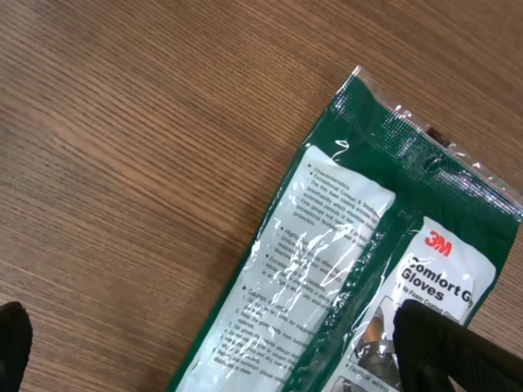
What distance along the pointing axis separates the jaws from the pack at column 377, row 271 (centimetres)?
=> The pack at column 377, row 271 is 7.5 cm ahead.
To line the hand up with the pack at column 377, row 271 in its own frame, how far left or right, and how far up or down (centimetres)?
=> Go 8.4 cm right and 4.2 cm down.
